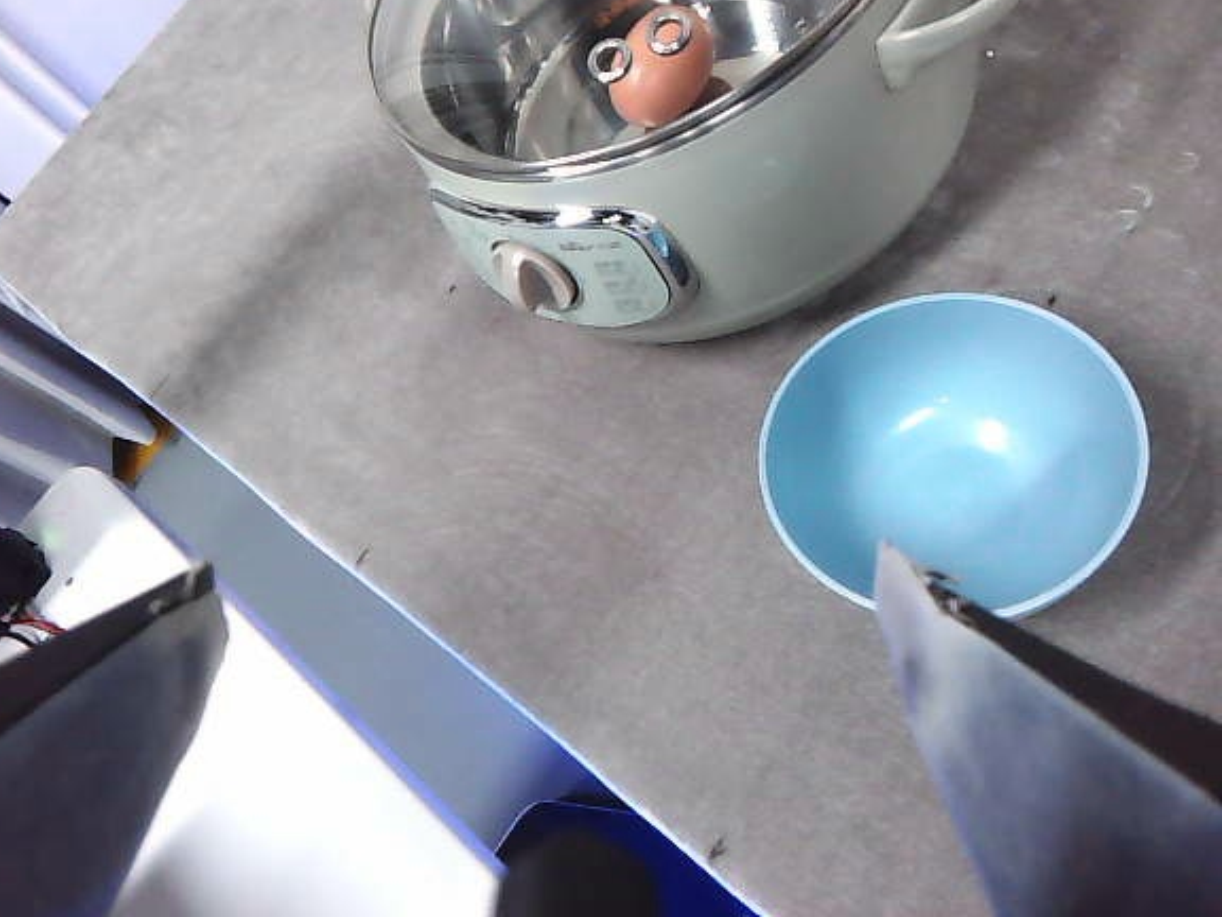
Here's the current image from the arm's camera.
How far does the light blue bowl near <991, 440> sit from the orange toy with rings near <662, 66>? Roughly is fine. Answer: 208 millimeters
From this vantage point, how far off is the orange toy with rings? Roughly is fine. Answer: 419 millimeters
